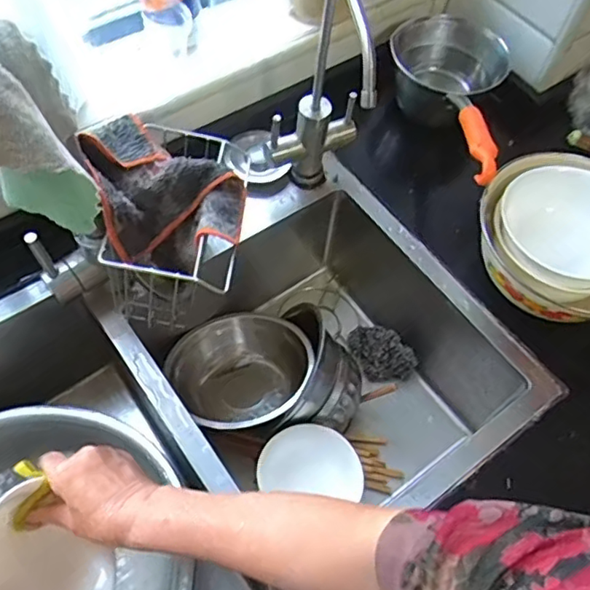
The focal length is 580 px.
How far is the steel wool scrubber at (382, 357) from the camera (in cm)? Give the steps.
Edge pixels: (351, 353), (415, 353)
Physical size ≈ 8.6 cm
Size in the image = 415 - 351 = 64 px
Distance = focal length × physical size / size in the image = 580 × 8.6 / 64 = 77.9 cm
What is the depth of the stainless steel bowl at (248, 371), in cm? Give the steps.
Edge pixels: (163, 369), (312, 369)
Physical size ≈ 18.6 cm
Size in the image = 312 - 163 = 149 px
Distance = focal length × physical size / size in the image = 580 × 18.6 / 149 = 72.4 cm
